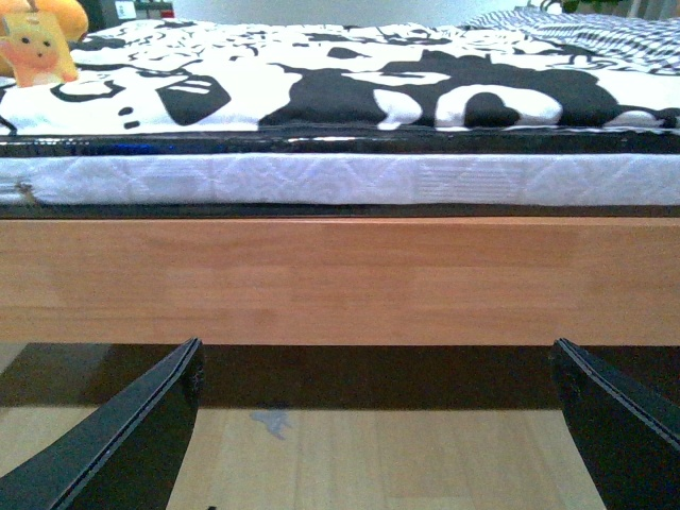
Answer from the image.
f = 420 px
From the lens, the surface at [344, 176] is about 41.3cm away.
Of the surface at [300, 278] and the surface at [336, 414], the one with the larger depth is the surface at [336, 414].
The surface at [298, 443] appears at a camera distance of 66.6cm.
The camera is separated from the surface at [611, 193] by 42.2cm.
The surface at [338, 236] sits 42.3cm from the camera.
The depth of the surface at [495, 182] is 41.7cm.
